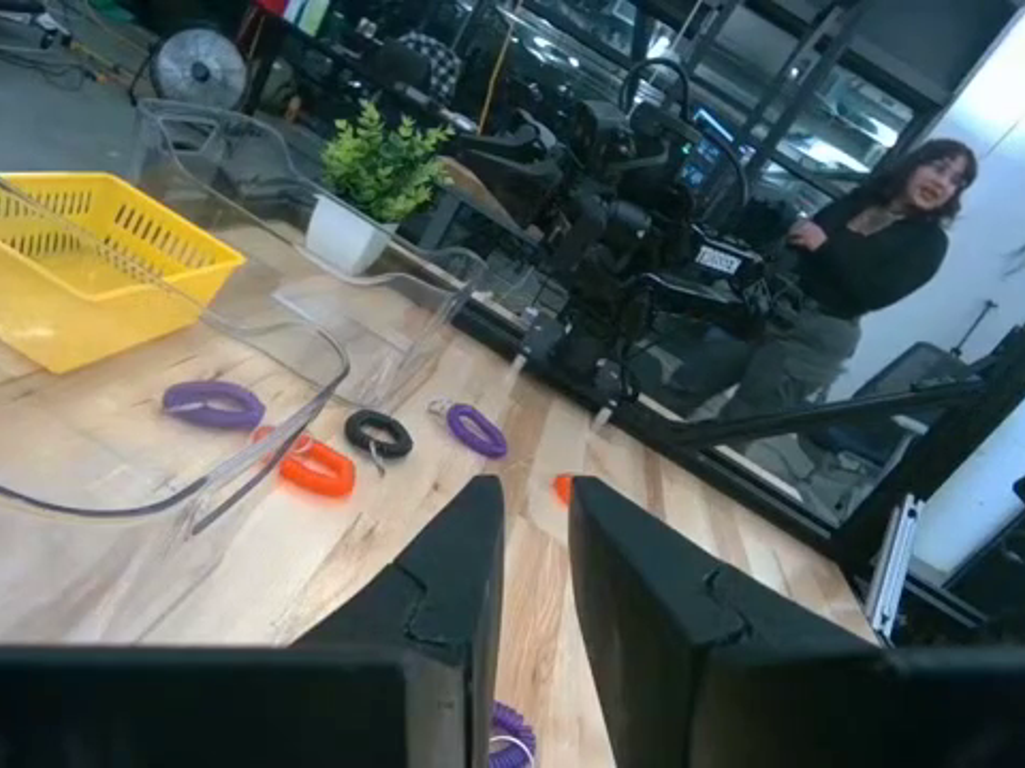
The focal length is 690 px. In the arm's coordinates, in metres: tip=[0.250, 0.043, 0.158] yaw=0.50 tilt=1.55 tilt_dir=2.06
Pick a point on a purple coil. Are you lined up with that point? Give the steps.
Purple coil: at (507, 722)
Going straight down, the gripper lands: below the picture
Offset right in the picture: about 0.093 m
Offset up in the picture: about 0.142 m
Picture right, in the arm's axes = (cos(yaw), sin(yaw)) = (cos(0.50), sin(0.50)) = (0.878, 0.479)
Picture up, in the arm's axes = (-sin(yaw), cos(yaw)) = (-0.479, 0.878)
Move = offset right * picture right + offset up * picture up = 0.093 * (0.878, 0.479) + 0.142 * (-0.479, 0.878) = (0.014, 0.169) m
New position = tip + move = (0.250, 0.043) + (0.014, 0.169) = (0.264, 0.212) m
Length of the move = sqrt(0.014^2 + 0.169^2) = 0.170 m
Lined up (within 0.02 m)? 0.170 >= 0.02, so no
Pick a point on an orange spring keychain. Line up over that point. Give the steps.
Orange spring keychain: at (332, 483)
Going straight down, the gripper lands: below the picture
Offset right in the picture: about -0.022 m
Offset up in the picture: about 0.257 m
Picture right, in the arm's axes = (cos(yaw), sin(yaw)) = (cos(0.50), sin(0.50)) = (0.878, 0.479)
Picture up, in the arm's axes = (-sin(yaw), cos(yaw)) = (-0.479, 0.878)
Move = offset right * picture right + offset up * picture up = -0.022 * (0.878, 0.479) + 0.257 * (-0.479, 0.878) = (-0.142, 0.215) m
New position = tip + move = (0.250, 0.043) + (-0.142, 0.215) = (0.108, 0.258) m
Length of the move = sqrt((-0.142)^2 + 0.215^2) = 0.258 m
Lined up already (within 0.02 m)? 0.258 >= 0.02, so no
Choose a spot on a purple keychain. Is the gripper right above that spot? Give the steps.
Purple keychain: at (188, 397)
Going straight down, the gripper lands: below the picture
Offset right in the picture: about -0.118 m
Offset up in the picture: about 0.281 m
Picture right, in the arm's axes = (cos(yaw), sin(yaw)) = (cos(0.50), sin(0.50)) = (0.878, 0.479)
Picture up, in the arm's axes = (-sin(yaw), cos(yaw)) = (-0.479, 0.878)
Move = offset right * picture right + offset up * picture up = -0.118 * (0.878, 0.479) + 0.281 * (-0.479, 0.878) = (-0.238, 0.190) m
New position = tip + move = (0.250, 0.043) + (-0.238, 0.190) = (0.012, 0.233) m
Length of the move = sqrt((-0.238)^2 + 0.190^2) = 0.305 m
Lined up (within 0.02 m)? 0.305 >= 0.02, so no
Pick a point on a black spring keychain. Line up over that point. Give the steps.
Black spring keychain: at (383, 449)
Going straight down, the gripper lands: below the picture
Offset right in the picture: about 0.001 m
Offset up in the picture: about 0.319 m
Picture right, in the arm's axes = (cos(yaw), sin(yaw)) = (cos(0.50), sin(0.50)) = (0.878, 0.479)
Picture up, in the arm's axes = (-sin(yaw), cos(yaw)) = (-0.479, 0.878)
Move = offset right * picture right + offset up * picture up = 0.001 * (0.878, 0.479) + 0.319 * (-0.479, 0.878) = (-0.152, 0.281) m
New position = tip + move = (0.250, 0.043) + (-0.152, 0.281) = (0.098, 0.324) m
Length of the move = sqrt((-0.152)^2 + 0.281^2) = 0.319 m
Lined up already (within 0.02 m)? 0.319 >= 0.02, so no
